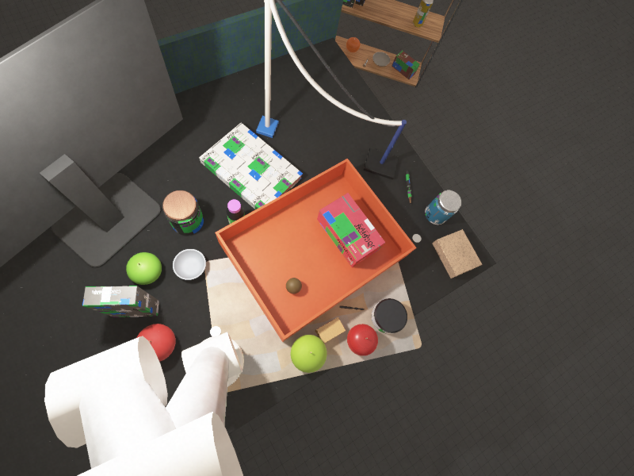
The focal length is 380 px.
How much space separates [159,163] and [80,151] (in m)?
0.297

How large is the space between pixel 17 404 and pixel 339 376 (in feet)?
3.561

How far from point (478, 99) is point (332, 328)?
72.71 inches

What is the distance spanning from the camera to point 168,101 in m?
0.849

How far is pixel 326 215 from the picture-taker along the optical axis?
0.967 metres

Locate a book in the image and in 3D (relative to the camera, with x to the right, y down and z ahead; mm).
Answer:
[250,166], at (-180, -193, 1033)

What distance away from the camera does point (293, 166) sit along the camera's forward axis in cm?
105.0

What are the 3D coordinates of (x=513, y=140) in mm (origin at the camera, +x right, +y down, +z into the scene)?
(1096, -540, 2108)

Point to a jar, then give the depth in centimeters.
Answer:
[443, 207], 98.8 centimeters

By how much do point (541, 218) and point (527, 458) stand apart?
44.22 inches

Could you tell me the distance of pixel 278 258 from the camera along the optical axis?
0.980m

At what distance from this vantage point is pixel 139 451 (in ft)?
0.811

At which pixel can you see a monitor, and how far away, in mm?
(87,119), 703 mm

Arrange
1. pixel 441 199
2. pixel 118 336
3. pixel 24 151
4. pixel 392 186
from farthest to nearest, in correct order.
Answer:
1. pixel 392 186
2. pixel 441 199
3. pixel 118 336
4. pixel 24 151

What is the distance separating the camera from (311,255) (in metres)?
0.994

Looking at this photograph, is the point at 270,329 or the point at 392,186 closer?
the point at 270,329

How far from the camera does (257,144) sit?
3.473 feet

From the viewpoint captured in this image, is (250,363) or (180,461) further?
(250,363)

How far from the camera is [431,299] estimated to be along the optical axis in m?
1.001

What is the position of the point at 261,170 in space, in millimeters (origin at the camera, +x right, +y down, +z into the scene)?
(-150, -183, 1033)

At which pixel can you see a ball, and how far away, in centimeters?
(293, 285), 92.0 centimeters
